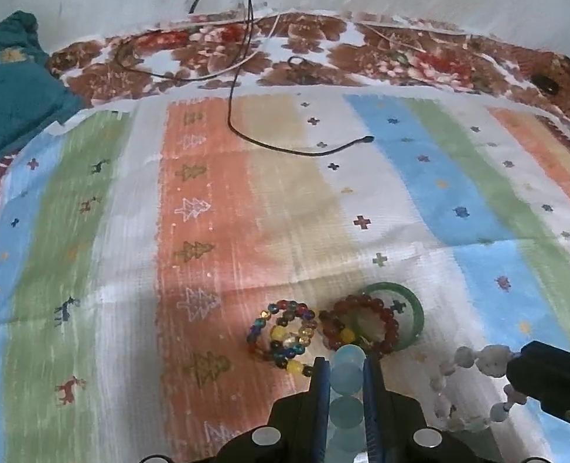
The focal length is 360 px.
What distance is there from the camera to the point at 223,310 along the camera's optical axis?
327 mm

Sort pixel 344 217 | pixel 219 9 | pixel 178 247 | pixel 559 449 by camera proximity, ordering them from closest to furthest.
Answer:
pixel 559 449, pixel 178 247, pixel 344 217, pixel 219 9

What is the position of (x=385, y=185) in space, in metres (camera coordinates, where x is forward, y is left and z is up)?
(0.462, -0.131, 0.063)

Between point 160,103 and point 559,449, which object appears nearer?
point 559,449

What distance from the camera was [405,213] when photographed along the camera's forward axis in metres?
0.425

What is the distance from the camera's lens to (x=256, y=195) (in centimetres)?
43.8

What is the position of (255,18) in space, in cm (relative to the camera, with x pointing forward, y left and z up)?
(81.1, 9.6, 54.8)

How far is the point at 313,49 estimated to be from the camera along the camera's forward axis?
0.761m

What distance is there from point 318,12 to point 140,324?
0.872 metres

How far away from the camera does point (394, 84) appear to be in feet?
2.324

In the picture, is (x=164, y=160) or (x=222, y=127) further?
(x=222, y=127)

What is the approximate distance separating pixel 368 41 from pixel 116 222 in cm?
72.6

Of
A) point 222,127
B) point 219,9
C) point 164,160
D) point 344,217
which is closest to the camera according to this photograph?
point 344,217

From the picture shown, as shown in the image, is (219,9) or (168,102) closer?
(168,102)

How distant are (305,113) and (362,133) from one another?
3.97 inches

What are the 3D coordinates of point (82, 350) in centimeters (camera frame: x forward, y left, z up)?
(28.8, 19.5, -10.1)

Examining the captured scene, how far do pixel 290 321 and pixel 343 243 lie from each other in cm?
11.2

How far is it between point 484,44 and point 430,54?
0.271m

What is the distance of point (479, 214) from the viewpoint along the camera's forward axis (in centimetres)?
43.3

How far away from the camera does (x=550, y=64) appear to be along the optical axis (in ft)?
2.729

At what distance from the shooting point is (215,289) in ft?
1.123

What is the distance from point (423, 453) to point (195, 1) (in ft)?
3.301

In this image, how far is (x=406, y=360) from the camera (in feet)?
0.974
